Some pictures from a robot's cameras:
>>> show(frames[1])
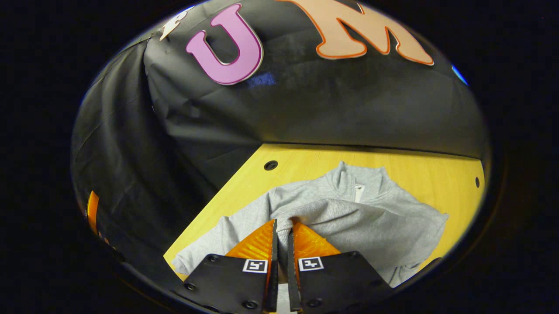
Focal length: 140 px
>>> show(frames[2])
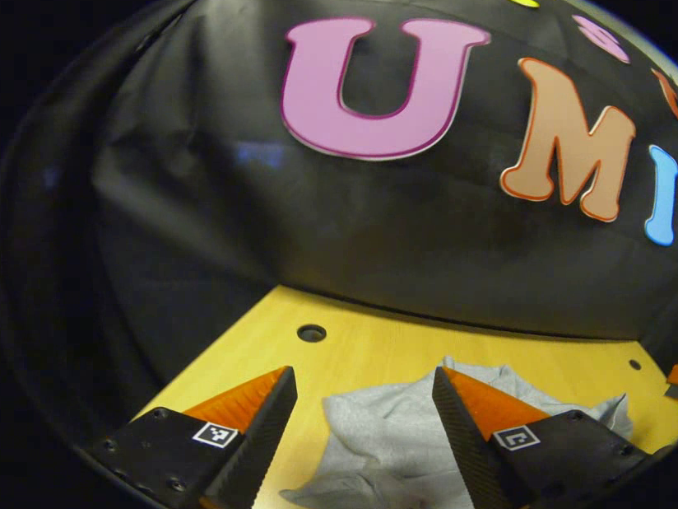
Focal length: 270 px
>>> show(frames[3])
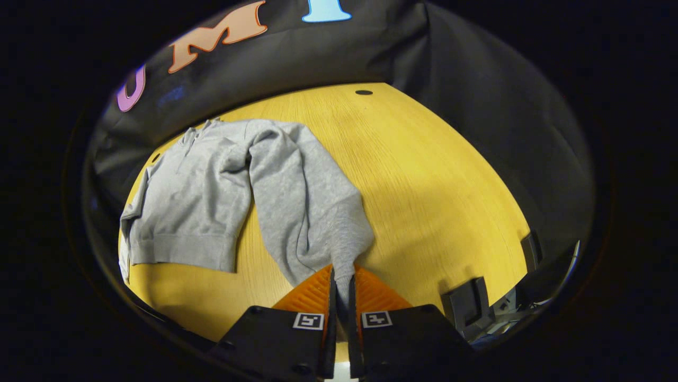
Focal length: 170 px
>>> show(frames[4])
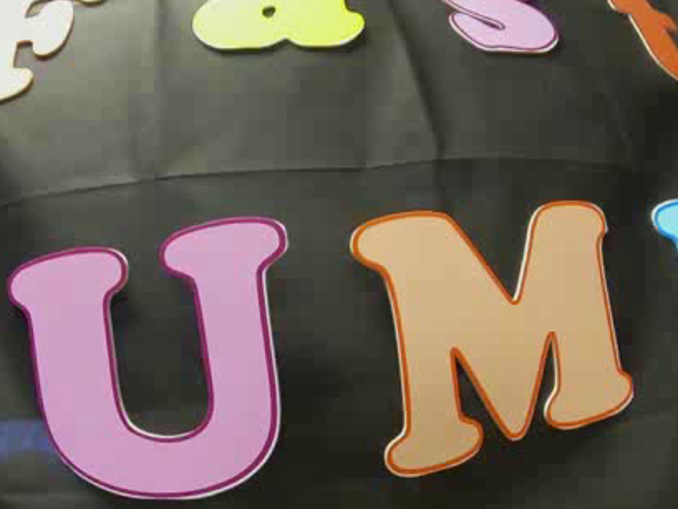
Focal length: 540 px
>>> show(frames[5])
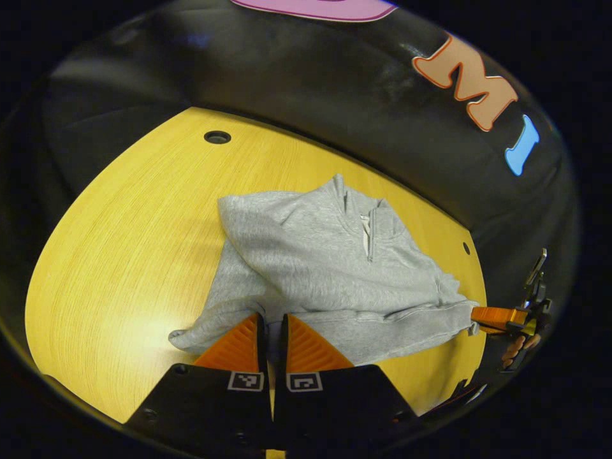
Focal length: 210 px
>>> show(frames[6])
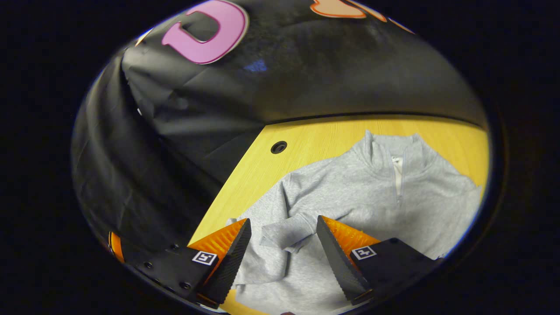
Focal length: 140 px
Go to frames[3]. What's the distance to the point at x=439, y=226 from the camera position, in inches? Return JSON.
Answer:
{"estimate_in": 7}
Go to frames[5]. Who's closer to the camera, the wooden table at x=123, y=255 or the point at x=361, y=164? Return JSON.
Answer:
{"estimate": "wooden table at x=123, y=255"}
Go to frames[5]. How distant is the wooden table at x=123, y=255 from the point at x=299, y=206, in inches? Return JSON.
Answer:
{"estimate_in": 10}
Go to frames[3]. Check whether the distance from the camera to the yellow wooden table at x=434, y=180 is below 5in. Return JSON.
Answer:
{"estimate": false}
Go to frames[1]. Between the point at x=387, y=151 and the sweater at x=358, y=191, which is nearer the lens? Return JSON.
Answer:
{"estimate": "sweater at x=358, y=191"}
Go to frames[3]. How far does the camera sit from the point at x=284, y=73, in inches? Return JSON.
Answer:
{"estimate_in": 16}
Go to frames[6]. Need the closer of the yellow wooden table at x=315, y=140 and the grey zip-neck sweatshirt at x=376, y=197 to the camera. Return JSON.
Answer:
{"estimate": "grey zip-neck sweatshirt"}
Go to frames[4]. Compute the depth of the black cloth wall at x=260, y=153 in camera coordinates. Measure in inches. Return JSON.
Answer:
{"estimate_in": 25}
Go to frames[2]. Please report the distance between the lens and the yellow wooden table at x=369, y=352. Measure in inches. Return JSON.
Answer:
{"estimate_in": 16}
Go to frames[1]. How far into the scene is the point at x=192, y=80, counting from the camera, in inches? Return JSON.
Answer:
{"estimate_in": 14}
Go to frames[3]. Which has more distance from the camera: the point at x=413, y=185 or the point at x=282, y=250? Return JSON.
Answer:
{"estimate": "point at x=413, y=185"}
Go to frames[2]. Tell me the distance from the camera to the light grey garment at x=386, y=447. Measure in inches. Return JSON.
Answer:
{"estimate_in": 9}
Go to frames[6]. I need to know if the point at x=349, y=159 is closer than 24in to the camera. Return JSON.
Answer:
{"estimate": true}
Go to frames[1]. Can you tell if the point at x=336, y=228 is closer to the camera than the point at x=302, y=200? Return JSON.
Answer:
{"estimate": true}
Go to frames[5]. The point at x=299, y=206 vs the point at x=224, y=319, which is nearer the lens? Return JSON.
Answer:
{"estimate": "point at x=224, y=319"}
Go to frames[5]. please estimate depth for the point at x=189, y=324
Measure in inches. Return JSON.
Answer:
{"estimate_in": 6}
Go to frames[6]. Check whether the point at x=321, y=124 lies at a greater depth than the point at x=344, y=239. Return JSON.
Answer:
{"estimate": true}
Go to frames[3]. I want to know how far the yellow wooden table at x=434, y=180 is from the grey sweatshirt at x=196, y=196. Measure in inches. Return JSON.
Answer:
{"estimate_in": 16}
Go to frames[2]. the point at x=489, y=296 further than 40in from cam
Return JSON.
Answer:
{"estimate": false}
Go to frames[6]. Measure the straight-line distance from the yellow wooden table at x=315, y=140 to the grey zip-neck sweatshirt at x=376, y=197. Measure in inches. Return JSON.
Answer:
{"estimate_in": 9}
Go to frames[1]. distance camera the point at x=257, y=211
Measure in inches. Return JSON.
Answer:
{"estimate_in": 13}
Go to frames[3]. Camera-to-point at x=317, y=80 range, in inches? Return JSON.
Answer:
{"estimate_in": 19}
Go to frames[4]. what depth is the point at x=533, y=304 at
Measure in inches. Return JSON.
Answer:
{"estimate_in": 23}
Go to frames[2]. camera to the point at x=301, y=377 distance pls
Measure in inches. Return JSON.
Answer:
{"estimate_in": 14}
